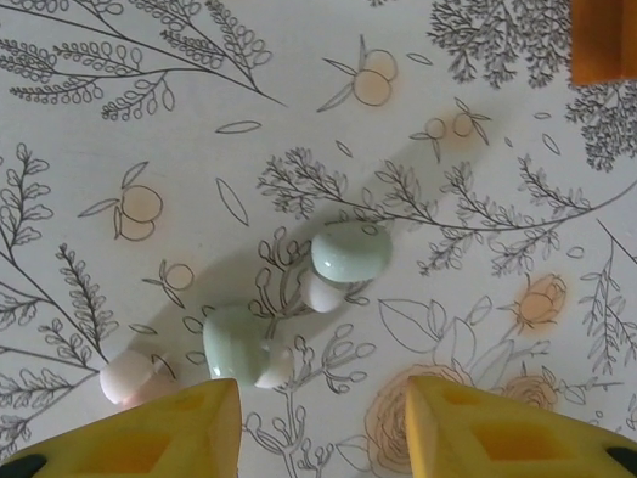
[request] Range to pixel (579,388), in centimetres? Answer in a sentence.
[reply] It's 17.4cm away.
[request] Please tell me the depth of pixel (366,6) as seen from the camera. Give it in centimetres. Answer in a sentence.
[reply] The depth is 12.0cm.
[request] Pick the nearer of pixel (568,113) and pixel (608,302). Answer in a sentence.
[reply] It's pixel (568,113).
